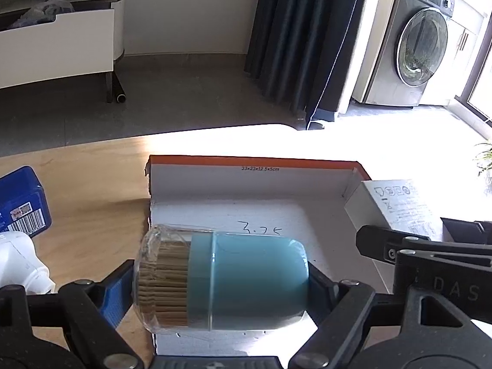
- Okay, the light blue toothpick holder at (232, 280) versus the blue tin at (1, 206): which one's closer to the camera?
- The light blue toothpick holder
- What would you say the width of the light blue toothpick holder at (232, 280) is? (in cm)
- About 3.8 cm
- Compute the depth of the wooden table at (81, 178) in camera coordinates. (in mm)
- About 336 mm
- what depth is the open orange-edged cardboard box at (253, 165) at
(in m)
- About 0.325 m
